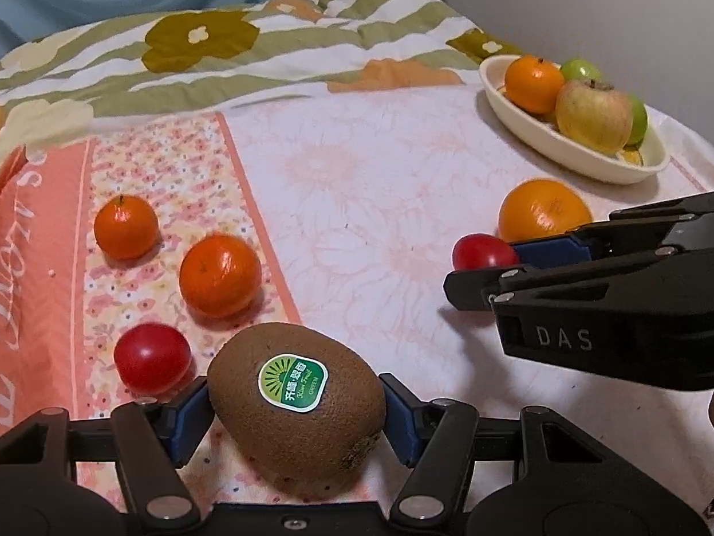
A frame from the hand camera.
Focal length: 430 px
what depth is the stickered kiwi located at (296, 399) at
I'd say 12.1 cm.

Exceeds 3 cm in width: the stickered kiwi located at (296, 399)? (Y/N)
Y

